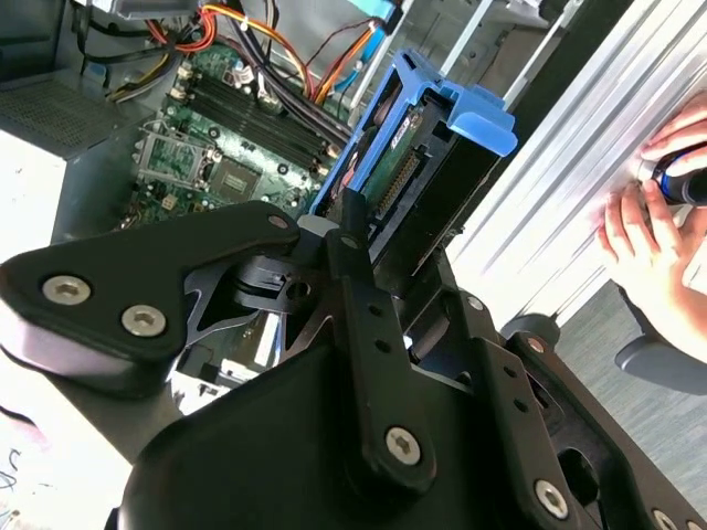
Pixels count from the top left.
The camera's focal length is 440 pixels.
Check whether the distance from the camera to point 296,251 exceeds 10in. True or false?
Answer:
false
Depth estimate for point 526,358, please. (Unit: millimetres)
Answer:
That's 110mm.
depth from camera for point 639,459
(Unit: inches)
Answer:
It's about 3.5in away.
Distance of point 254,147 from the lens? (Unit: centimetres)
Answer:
Its depth is about 42.8cm.
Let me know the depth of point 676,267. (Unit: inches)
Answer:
That's 18.0in.
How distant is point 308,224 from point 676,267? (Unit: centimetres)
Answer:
My estimate is 48.5cm.
